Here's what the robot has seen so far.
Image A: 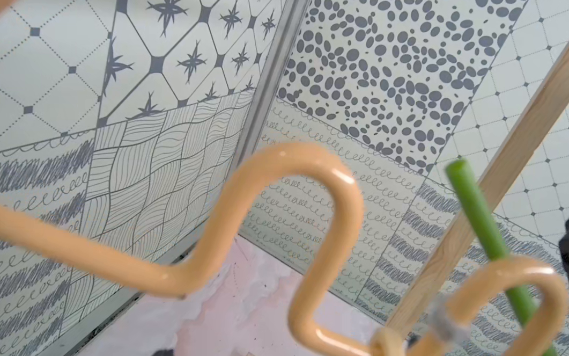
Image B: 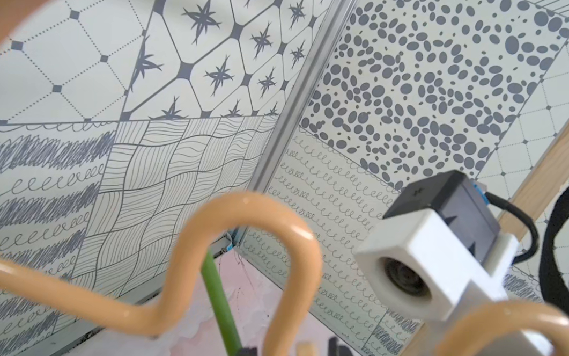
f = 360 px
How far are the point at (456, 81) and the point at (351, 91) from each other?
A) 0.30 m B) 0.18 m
B)
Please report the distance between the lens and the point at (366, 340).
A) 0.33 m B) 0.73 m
B)
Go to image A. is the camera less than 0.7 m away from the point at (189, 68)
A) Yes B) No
A)
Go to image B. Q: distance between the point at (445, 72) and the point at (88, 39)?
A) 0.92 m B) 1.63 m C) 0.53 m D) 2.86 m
C)
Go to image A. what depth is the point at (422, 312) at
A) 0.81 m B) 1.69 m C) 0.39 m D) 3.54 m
C)
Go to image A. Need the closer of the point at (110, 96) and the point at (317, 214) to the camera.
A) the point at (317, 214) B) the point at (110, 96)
B)
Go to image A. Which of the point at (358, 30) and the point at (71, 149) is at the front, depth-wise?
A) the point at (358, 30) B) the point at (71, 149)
B)
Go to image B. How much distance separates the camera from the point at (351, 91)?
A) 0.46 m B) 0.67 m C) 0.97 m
B)
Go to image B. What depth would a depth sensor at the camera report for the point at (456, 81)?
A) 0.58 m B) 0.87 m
A)
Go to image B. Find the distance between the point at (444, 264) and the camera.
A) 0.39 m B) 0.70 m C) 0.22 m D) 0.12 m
D)
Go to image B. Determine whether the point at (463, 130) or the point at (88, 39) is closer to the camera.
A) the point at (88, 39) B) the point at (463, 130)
A)
